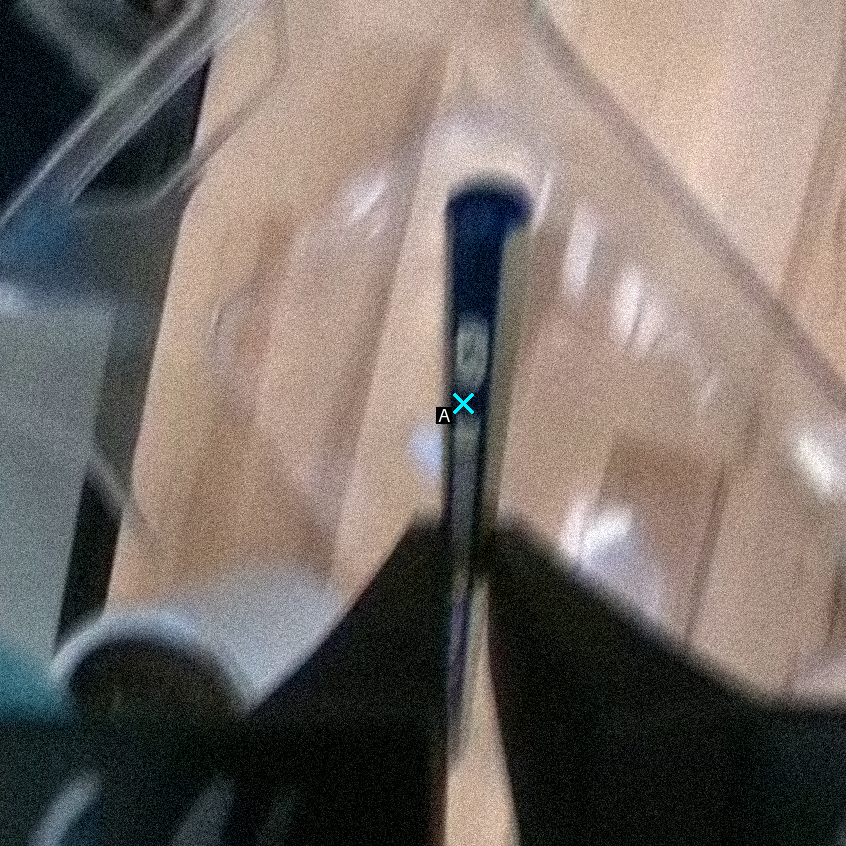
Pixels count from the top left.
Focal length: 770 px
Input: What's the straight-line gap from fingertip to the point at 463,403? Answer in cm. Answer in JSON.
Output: {"estimate_cm": 3.5}
